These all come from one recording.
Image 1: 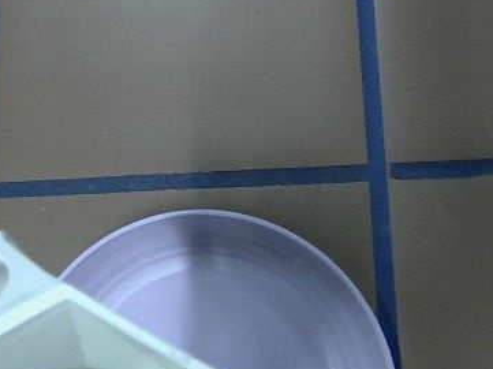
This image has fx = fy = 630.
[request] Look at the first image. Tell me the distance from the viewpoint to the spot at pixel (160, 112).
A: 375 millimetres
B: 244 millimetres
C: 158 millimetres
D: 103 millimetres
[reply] A
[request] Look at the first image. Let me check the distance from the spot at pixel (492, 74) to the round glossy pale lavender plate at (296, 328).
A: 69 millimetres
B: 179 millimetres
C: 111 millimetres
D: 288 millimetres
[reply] B
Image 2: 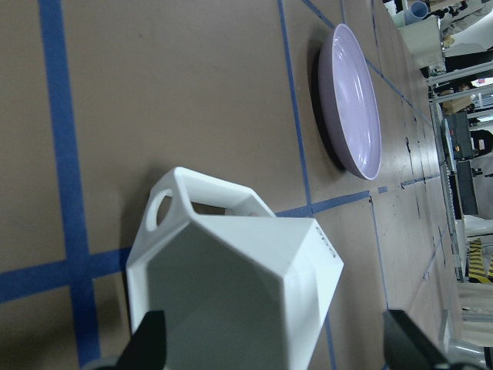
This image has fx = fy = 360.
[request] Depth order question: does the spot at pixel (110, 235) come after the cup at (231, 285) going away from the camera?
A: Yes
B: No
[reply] A
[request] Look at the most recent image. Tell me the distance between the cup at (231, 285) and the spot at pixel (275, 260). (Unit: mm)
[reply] 19 millimetres
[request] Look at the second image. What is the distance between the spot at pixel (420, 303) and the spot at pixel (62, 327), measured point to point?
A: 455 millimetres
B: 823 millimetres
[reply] B
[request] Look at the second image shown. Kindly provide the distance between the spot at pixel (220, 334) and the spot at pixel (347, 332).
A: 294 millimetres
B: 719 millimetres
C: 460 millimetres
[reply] A
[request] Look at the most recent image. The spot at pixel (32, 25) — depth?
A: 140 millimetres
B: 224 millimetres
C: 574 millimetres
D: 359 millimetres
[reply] A
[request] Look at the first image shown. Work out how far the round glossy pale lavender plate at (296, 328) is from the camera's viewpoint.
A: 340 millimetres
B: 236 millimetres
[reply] A
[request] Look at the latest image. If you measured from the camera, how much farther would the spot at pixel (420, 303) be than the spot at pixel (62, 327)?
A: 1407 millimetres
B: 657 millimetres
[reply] B
